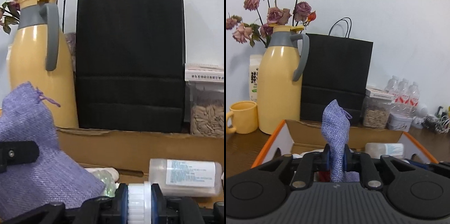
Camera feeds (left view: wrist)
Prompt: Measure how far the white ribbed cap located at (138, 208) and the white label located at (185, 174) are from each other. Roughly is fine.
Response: roughly 14 cm

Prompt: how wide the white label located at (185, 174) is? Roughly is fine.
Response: roughly 3 cm

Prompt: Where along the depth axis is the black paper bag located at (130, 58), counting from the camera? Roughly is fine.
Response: roughly 45 cm

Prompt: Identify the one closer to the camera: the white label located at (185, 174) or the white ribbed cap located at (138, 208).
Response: the white ribbed cap

